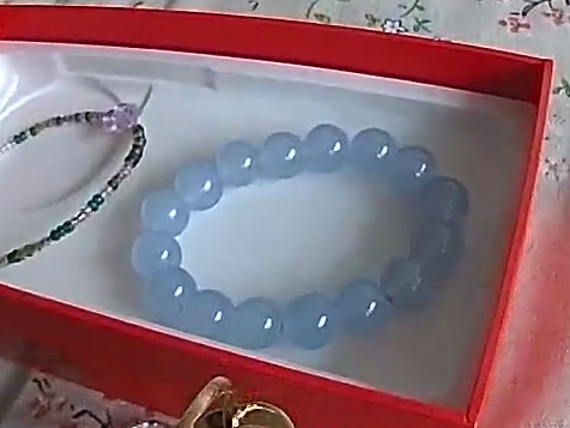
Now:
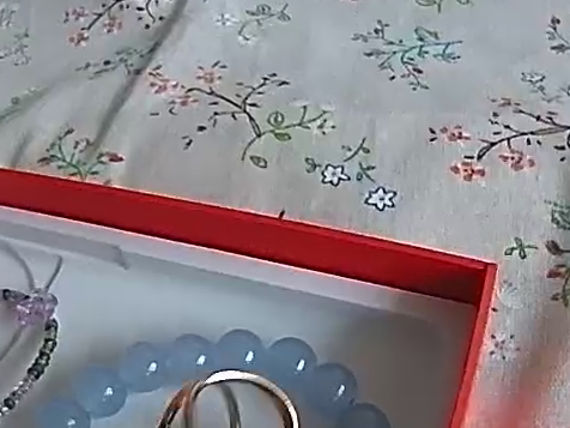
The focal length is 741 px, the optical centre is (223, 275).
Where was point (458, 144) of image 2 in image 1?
[503, 3]
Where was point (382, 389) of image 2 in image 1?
[459, 169]
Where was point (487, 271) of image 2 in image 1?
[545, 75]
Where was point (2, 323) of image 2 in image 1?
[94, 136]
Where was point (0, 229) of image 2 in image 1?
[91, 67]
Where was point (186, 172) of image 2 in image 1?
hidden
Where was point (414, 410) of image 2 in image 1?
[489, 185]
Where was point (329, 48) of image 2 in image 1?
out of view
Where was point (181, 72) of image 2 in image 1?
out of view
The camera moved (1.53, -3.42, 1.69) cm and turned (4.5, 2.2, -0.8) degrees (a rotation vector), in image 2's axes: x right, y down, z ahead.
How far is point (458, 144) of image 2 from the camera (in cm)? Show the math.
Match in image 1: (503, 3)
Lens distortion: too large to triangulate
Estimated depth ~ 23.7 cm
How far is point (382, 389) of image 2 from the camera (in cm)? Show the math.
Match in image 1: (459, 169)
Lens distortion: too large to triangulate
Estimated depth ~ 15.0 cm
